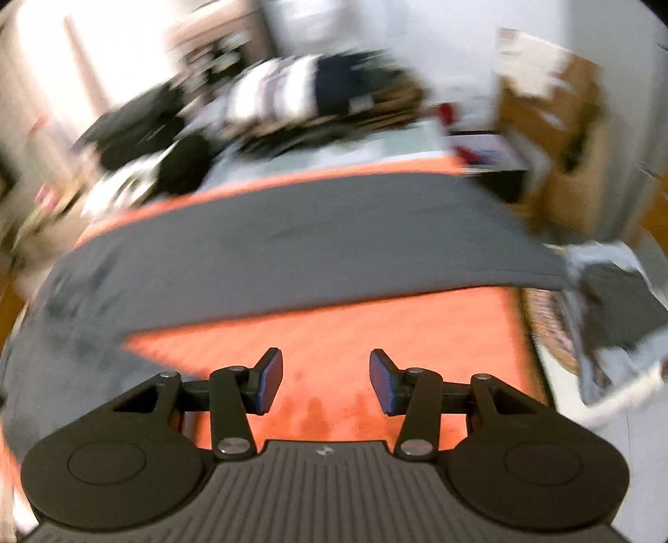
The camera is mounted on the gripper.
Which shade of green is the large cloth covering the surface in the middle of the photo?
The cloth is orange, not green.
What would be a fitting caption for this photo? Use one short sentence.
A gripper faces a long piece of dark grey fabric laid across an orange cloth in a cluttered room.
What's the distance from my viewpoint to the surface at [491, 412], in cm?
6.6 cm
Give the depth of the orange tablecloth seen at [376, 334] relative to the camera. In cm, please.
25.7 cm
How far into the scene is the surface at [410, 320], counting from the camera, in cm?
25.7 cm
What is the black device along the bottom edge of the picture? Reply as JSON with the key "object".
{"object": "gripper"}
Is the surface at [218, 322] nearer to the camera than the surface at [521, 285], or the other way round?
the surface at [521, 285]
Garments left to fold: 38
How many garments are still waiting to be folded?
38 garments
